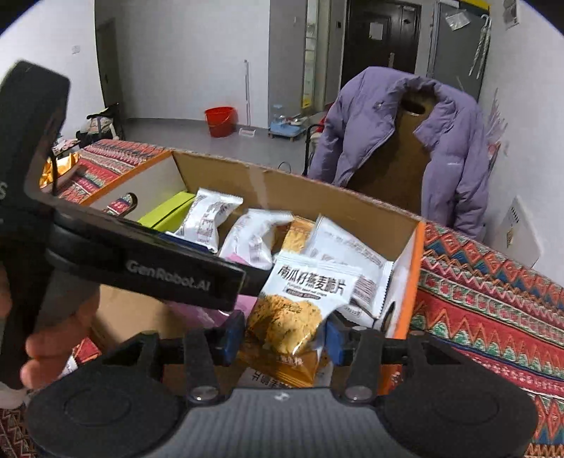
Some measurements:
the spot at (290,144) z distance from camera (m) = 2.403
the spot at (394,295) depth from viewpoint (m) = 0.195
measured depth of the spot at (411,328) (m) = 0.213
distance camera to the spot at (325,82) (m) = 3.249
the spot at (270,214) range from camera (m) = 0.297
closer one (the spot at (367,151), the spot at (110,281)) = spot at (110,281)
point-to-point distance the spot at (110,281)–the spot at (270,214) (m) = 0.231
